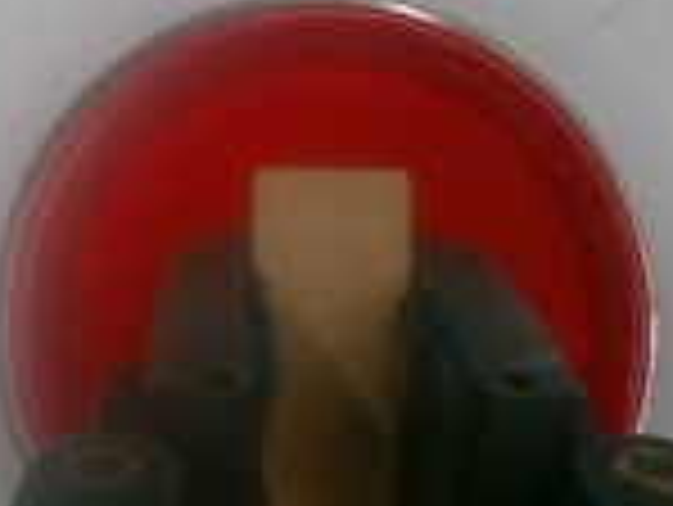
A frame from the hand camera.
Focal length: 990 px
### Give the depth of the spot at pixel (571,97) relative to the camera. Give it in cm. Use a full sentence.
Seen from the camera, the spot at pixel (571,97) lies at a depth of 14.0 cm.

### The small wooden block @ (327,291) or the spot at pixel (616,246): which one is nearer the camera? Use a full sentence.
Out of the small wooden block @ (327,291) and the spot at pixel (616,246), closest to the camera is the small wooden block @ (327,291).

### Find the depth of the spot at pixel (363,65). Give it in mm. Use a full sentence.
The spot at pixel (363,65) sits 121 mm from the camera.

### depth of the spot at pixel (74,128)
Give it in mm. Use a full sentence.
Seen from the camera, the spot at pixel (74,128) lies at a depth of 112 mm.

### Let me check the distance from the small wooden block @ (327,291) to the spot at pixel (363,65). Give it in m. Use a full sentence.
A straight line from the small wooden block @ (327,291) to the spot at pixel (363,65) would be 0.038 m long.

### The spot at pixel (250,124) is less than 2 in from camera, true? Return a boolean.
false

